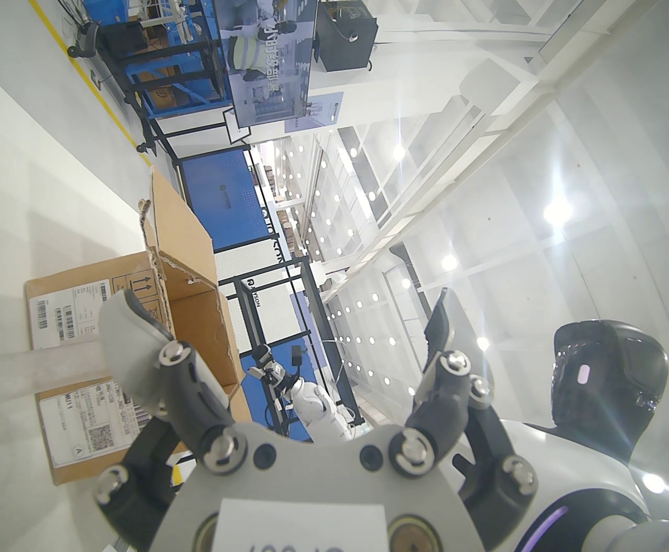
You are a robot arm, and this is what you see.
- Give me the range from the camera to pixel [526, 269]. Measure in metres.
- That's 4.68 metres.
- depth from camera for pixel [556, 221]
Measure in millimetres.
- The depth is 4311 millimetres.
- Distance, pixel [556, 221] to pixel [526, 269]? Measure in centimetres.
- Straight line: 98 centimetres.
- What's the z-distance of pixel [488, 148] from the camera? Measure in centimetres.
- Roughly 464 centimetres from the viewpoint.
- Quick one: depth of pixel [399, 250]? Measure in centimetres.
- The camera is 644 centimetres from pixel [399, 250].
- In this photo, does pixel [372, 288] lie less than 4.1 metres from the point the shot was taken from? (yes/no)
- no
